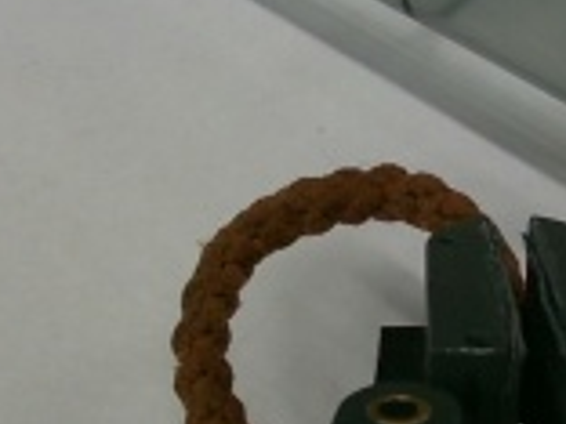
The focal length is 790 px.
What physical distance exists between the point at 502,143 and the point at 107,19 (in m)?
0.099

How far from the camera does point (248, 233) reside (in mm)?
106

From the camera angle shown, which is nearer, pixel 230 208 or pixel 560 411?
pixel 560 411

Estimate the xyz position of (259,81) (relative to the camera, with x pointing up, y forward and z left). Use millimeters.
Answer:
(28, 176, 4)

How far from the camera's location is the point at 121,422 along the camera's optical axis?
142 mm

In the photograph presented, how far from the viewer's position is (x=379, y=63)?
0.171 meters

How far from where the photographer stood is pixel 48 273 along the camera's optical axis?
16.2 cm

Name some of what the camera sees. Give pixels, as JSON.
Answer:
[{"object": "brown rope ring", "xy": [219, 324]}]

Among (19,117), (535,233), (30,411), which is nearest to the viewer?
(535,233)

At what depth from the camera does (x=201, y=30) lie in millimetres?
188

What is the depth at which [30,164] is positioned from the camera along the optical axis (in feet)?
0.586

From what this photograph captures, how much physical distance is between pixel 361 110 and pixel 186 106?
0.125ft

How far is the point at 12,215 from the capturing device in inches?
6.78

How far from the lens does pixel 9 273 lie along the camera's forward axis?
0.165 m

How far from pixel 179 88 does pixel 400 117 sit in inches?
1.96

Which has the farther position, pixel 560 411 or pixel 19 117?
pixel 19 117

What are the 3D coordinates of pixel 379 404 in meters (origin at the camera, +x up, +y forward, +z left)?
(-0.017, 0.070, -0.009)

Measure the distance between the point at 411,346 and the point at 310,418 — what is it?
5.0cm
